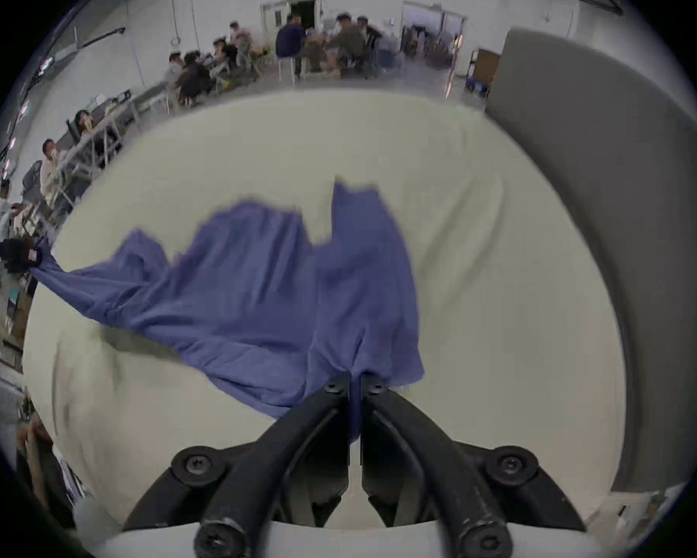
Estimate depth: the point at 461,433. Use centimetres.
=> 17.4 centimetres
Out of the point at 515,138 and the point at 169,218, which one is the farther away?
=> the point at 515,138
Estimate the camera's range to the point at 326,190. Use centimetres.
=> 34.2 centimetres
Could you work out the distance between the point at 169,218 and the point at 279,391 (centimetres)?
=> 38.0 centimetres
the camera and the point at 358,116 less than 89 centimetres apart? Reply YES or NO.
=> YES
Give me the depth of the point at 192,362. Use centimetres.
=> 20.2 centimetres
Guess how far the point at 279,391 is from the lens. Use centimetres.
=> 19.5 centimetres
